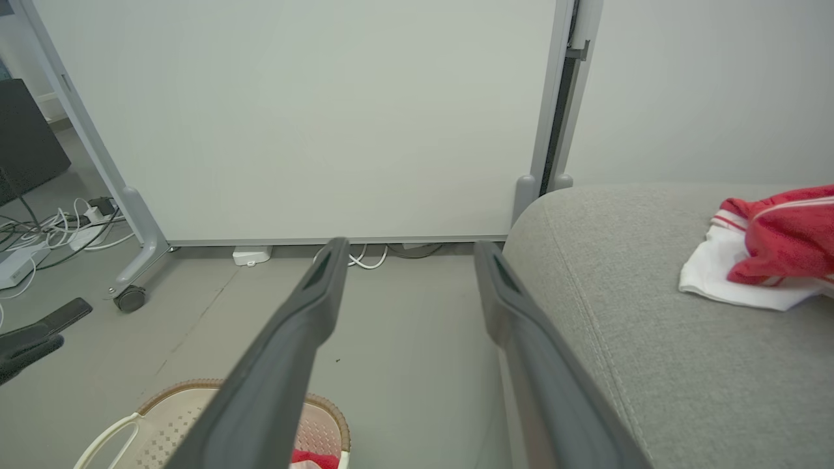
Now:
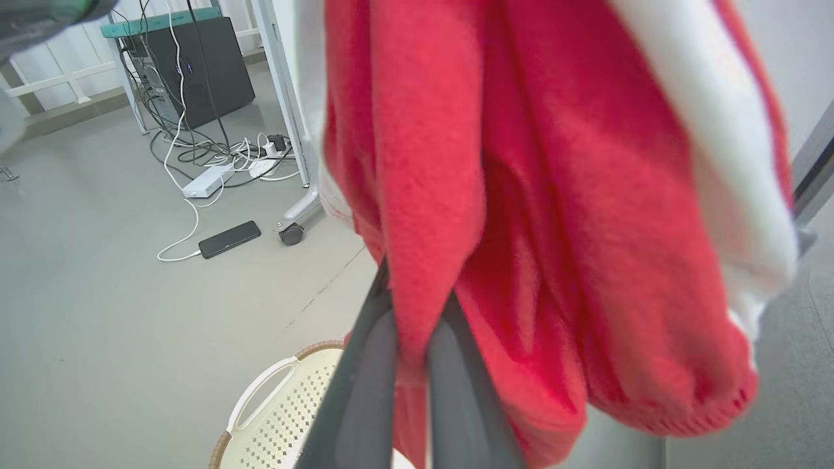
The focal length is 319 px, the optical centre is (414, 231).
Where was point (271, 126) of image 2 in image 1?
[95, 190]
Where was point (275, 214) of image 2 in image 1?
[107, 282]
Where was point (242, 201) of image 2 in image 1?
[63, 280]
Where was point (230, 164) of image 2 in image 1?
[44, 242]
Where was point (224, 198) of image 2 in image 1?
[38, 282]
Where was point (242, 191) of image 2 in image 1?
[61, 269]
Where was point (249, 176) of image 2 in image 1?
[69, 251]
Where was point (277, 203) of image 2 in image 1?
[109, 271]
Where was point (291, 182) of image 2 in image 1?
[126, 245]
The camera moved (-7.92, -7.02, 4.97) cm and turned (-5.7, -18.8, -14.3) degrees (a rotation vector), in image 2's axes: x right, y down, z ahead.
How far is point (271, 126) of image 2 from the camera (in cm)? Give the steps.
In image 1: (95, 190)
Lens distortion: too large to triangulate
Depth ~ 164.2 cm
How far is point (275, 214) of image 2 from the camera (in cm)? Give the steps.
In image 1: (107, 282)
Lens distortion: too large to triangulate
Depth ~ 100.6 cm
